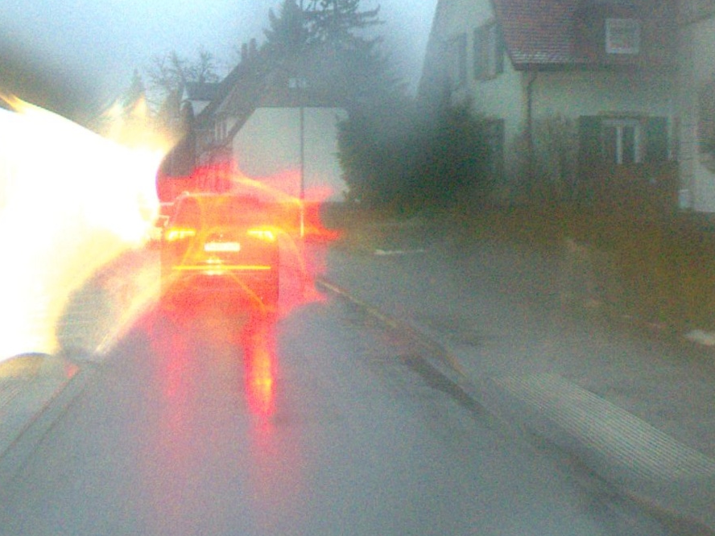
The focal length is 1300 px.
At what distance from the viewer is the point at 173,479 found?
738cm

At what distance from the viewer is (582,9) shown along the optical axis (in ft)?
126

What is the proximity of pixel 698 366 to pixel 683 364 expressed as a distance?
0.45ft

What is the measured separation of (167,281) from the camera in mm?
18512

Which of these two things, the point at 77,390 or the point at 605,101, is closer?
the point at 77,390

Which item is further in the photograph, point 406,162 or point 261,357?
point 406,162

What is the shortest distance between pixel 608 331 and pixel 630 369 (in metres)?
2.38

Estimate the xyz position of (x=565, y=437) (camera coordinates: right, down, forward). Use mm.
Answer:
(1375, 1067, 8767)

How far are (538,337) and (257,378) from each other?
234 inches

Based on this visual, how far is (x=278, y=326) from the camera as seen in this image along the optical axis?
18.7 m

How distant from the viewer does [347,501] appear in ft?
22.5

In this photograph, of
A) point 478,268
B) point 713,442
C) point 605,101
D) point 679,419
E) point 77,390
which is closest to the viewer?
point 713,442

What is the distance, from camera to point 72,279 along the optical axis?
38.6 feet

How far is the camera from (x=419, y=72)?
134ft

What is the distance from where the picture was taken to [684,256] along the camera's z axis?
13.7 m

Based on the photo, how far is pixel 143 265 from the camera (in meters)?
18.5

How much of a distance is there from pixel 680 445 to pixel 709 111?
17.3 meters

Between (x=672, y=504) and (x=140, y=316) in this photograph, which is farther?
(x=140, y=316)

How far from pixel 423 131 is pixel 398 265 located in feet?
11.3

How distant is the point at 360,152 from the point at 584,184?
239 inches

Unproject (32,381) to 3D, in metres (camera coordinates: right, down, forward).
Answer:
(-2.78, 0.93, 11.07)

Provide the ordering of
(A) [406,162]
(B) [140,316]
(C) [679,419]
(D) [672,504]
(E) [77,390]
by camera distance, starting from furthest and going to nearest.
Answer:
(A) [406,162]
(B) [140,316]
(E) [77,390]
(C) [679,419]
(D) [672,504]

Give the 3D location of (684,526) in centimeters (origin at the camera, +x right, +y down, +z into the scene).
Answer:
(154, 116, 630)
